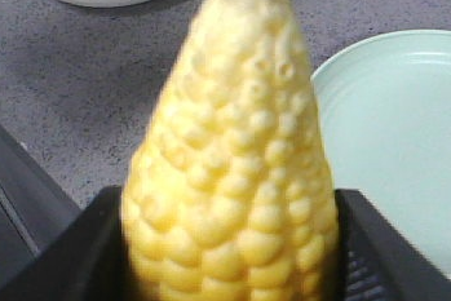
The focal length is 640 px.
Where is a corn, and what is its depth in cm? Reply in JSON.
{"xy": [229, 212], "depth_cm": 9.1}
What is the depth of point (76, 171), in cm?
45.3
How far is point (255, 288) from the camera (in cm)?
9.3
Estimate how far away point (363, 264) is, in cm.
9.3
